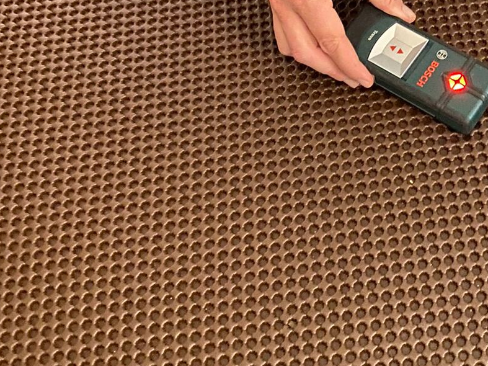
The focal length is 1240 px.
The length of the green tool body is about 13 cm.
For the green tool body, the width is 6 cm.
